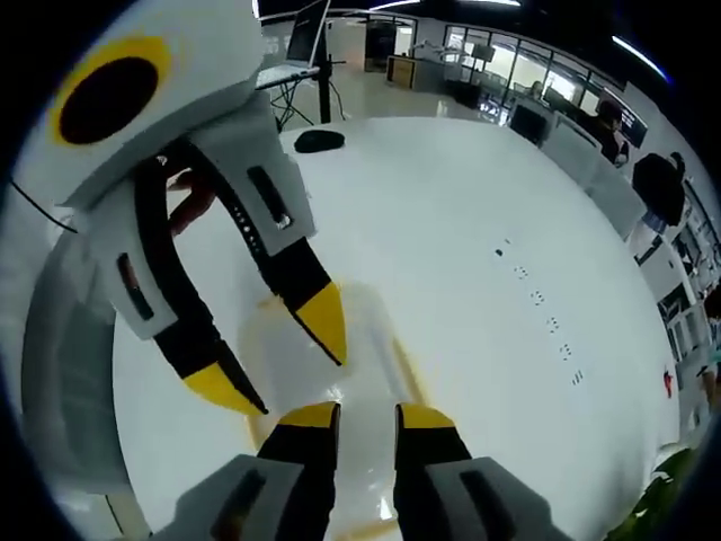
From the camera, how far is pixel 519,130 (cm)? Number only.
232.5
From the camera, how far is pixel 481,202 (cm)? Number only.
34.7
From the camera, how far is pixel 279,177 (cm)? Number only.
7.9
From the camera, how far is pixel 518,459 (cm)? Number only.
15.8
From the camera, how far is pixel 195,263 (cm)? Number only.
27.1
